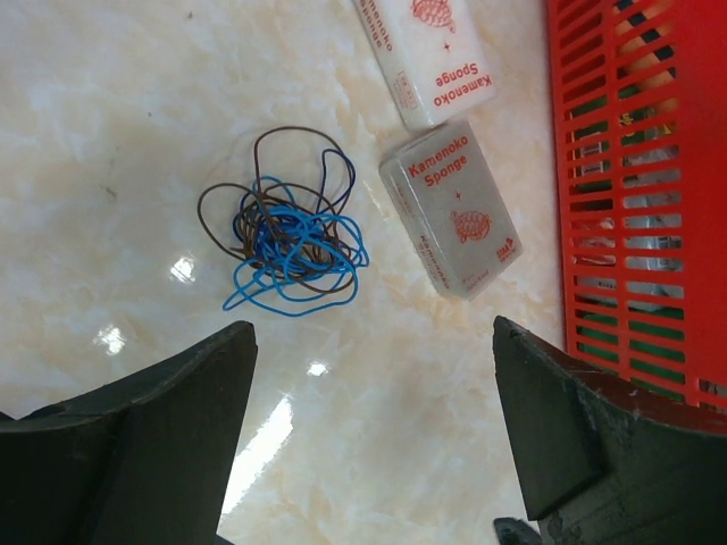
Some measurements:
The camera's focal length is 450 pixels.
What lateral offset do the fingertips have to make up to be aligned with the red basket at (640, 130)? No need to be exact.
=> right 0.18 m
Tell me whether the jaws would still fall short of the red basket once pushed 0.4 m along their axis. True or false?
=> false
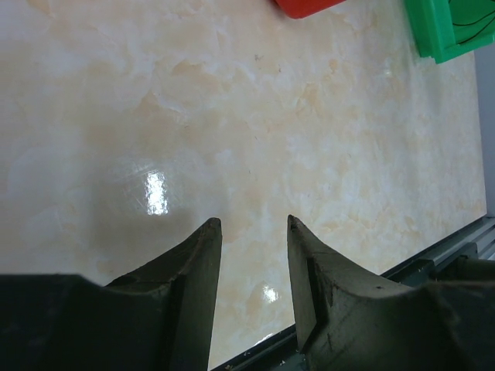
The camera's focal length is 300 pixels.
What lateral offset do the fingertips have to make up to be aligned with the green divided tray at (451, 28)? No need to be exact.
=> right 0.24 m
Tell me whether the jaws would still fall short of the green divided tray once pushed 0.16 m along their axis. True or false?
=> true
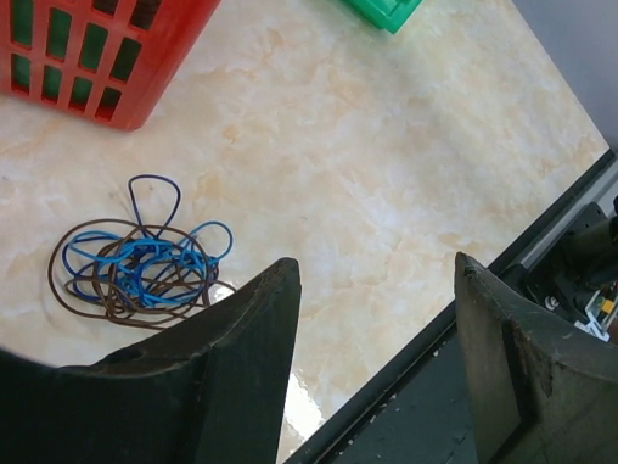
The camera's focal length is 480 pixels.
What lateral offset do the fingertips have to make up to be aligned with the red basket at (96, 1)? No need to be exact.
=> left 0.12 m
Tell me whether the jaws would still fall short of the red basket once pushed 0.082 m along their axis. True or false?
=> true
